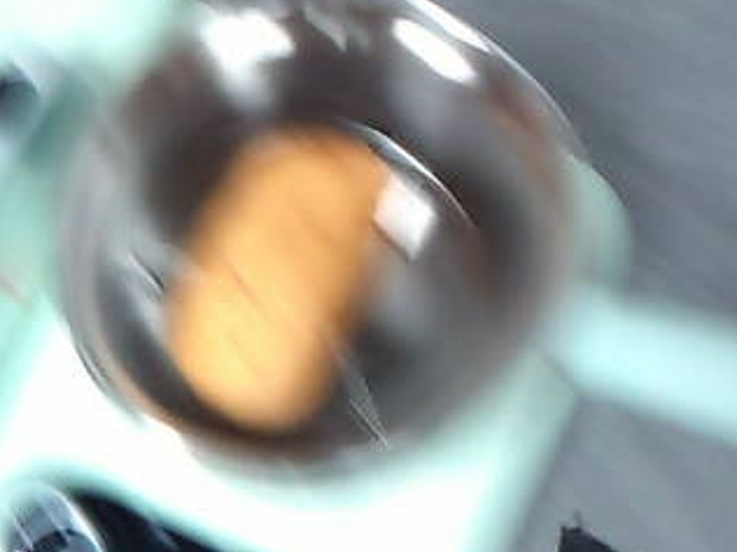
**I need to know: is point (344,47) over 800 mm from the camera?**
no

**Do you think the orange-brown potato at (274,276) or point (565,50) is closer to the camera?**
the orange-brown potato at (274,276)

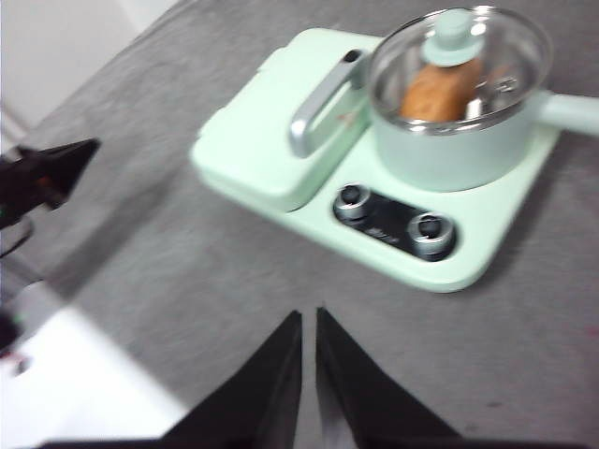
**I need to know: is the lid at (458,47) over 800 mm from the camera?**
no

**Do you think point (132,226) or the orange-brown potato at (435,91) is closer to the camera?**
the orange-brown potato at (435,91)

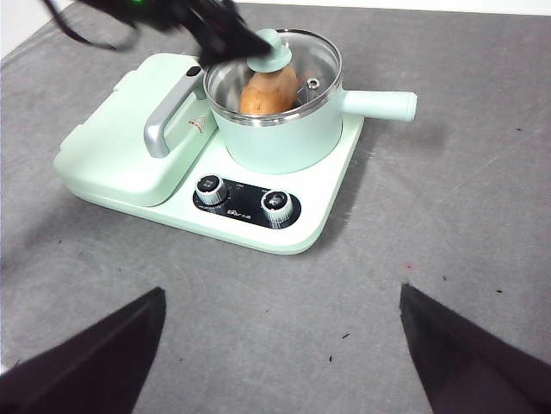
**I need to know: is point (354,335) over 160 mm from the camera?**
yes

**Do you think the griddle cover at (126,142) or point (28,371) is closer to the camera?**
point (28,371)

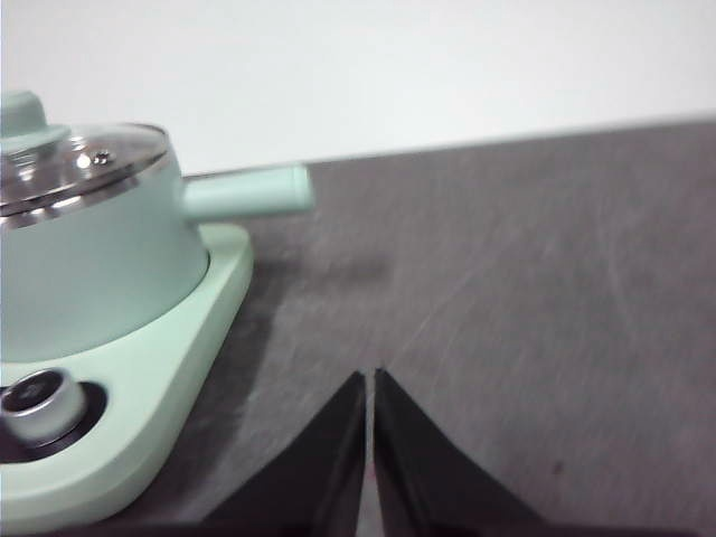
**I need to know: is the steamer at (96,270) over 400 mm from the camera?**
no

**Do you think point (420,251) or point (271,65) is closer to the camera?**
point (420,251)

